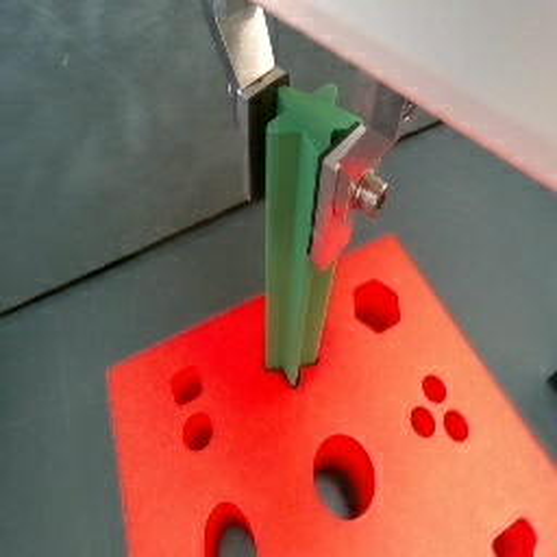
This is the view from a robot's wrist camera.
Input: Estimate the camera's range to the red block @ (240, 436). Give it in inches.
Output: Roughly 8.1 inches from the viewpoint.
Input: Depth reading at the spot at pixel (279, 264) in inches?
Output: It's 6.4 inches away.
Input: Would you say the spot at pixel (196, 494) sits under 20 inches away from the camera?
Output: Yes.
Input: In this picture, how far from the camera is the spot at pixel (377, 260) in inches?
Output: Looks like 10.6 inches.
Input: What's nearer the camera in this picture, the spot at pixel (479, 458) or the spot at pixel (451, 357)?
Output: The spot at pixel (479, 458), by the look of it.
